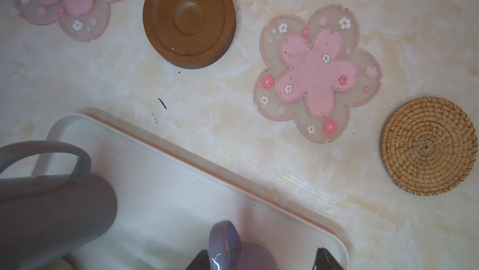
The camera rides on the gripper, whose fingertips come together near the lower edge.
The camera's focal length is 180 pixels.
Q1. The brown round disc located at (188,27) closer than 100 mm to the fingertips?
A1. No.

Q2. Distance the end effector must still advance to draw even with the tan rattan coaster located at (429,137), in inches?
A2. 5.6 in.

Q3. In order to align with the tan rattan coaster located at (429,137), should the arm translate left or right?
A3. Right.

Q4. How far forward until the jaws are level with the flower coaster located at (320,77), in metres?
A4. 0.176 m.

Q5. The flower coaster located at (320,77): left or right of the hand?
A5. Right.

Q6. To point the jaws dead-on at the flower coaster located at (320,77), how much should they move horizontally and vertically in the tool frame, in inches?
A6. 2.8 in to the right and 2.8 in up.

